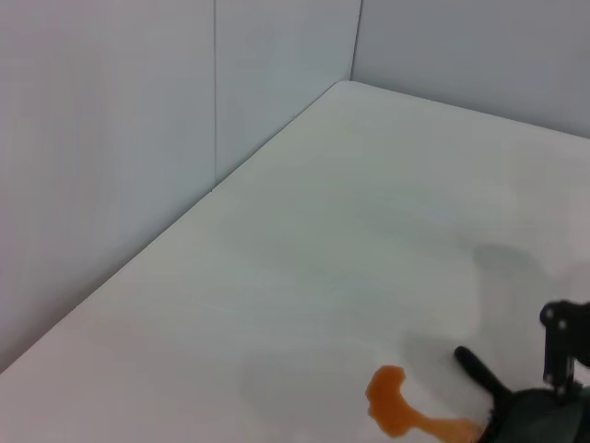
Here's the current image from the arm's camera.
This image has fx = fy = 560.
Question: Camera distance of the surface at (111, 13) (m)?
Answer: 0.392m

Question: checking depth order, the surface at (152, 292) or the surface at (572, 155) nearer the camera?
Answer: the surface at (152, 292)

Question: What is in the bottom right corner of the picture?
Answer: Part of a black gripper

Question: Looking at this photo, what's the depth of the point at (396, 406) (m)?
Answer: 0.411m

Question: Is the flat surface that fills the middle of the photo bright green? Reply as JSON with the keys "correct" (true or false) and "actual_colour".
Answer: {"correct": false, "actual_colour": "white"}

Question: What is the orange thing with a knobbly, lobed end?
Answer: A bone-shaped object

